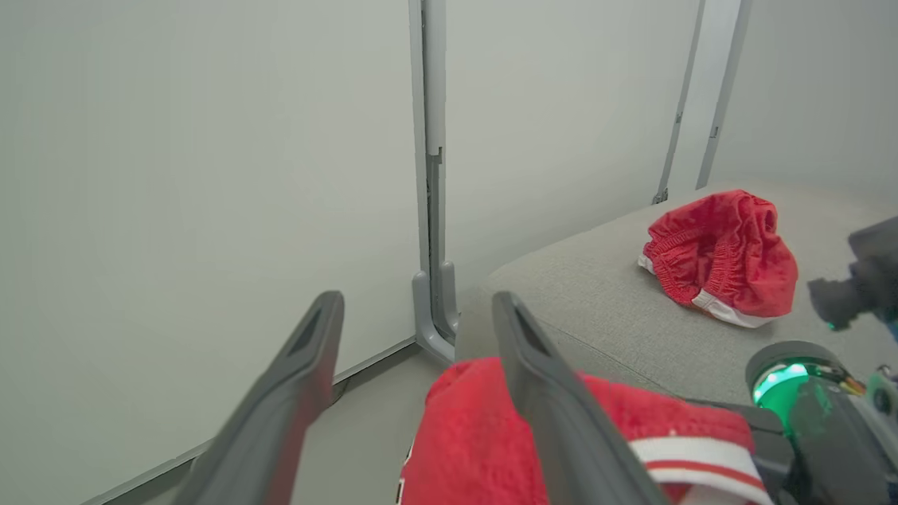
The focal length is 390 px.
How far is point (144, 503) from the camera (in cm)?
64.6
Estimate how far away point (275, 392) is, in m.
0.07
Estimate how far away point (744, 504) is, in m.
0.11
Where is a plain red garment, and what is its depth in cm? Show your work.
Pixel: (722, 254)
Endpoints: (694, 201), (740, 326)
Size in pixels = √((740 − 694)² + (326 − 201)²) = 133 px
Real size ≈ 15.7 cm
Distance from the camera = focal length × real size ÷ size in pixels = 390 × 15.7 ÷ 133 = 46.0 cm
